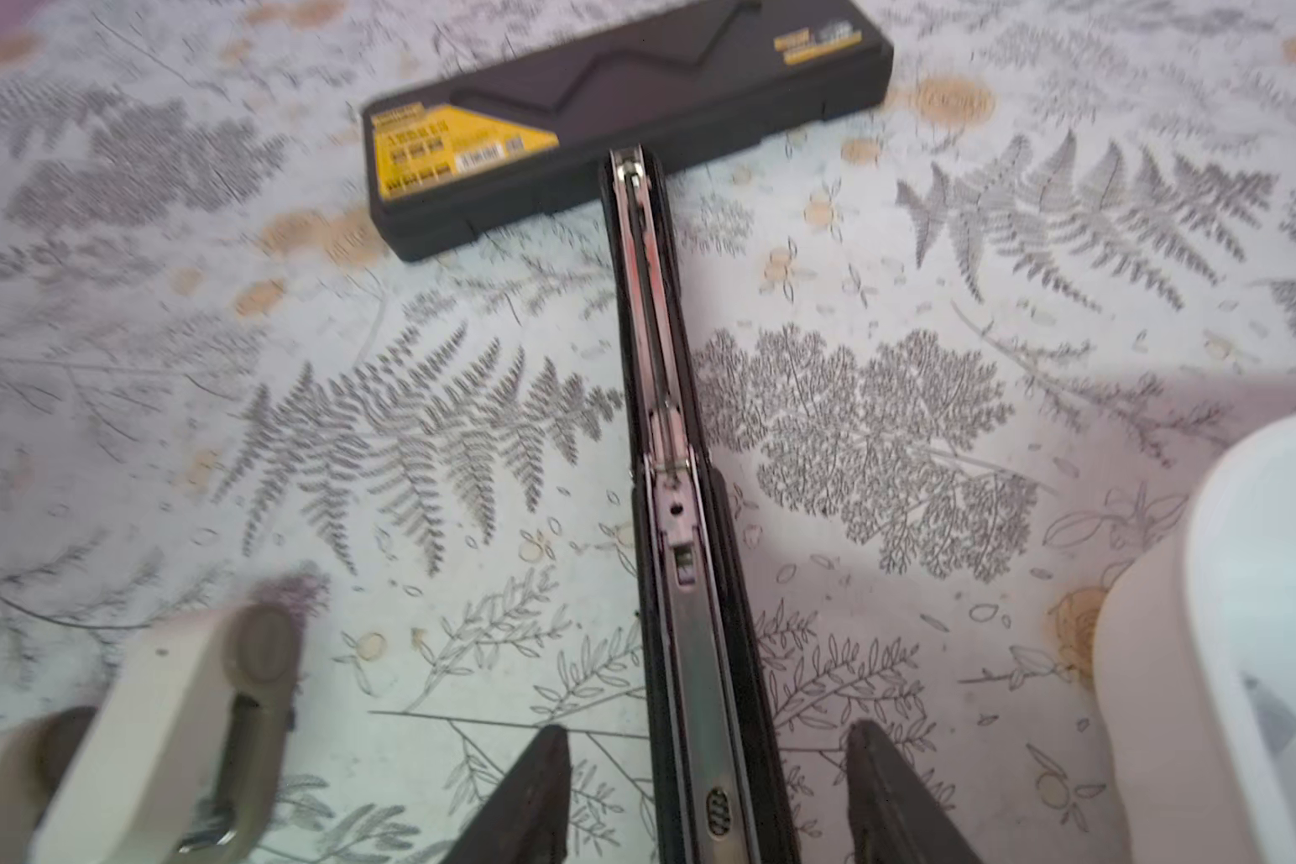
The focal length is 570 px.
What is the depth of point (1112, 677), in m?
0.144
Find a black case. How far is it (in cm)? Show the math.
Pixel: (688, 82)
Edges: (369, 189), (869, 20)
Apparent span = √((869 − 369)² + (189 − 20)²) = 528 px
Real span ≈ 24.3 cm
Distance = focal length × real span ÷ apparent span = 570 × 24.3 ÷ 528 = 26.2 cm
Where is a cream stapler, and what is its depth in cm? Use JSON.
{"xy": [162, 803], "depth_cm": 13.7}
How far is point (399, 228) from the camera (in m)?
0.244
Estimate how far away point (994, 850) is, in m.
0.145
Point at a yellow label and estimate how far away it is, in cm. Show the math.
Pixel: (806, 44)
Edges: (781, 52), (854, 29)
Apparent span = √((854 − 781)² + (52 − 29)²) = 77 px
Real span ≈ 3.7 cm
Distance = focal length × real span ÷ apparent span = 570 × 3.7 ÷ 77 = 27.4 cm
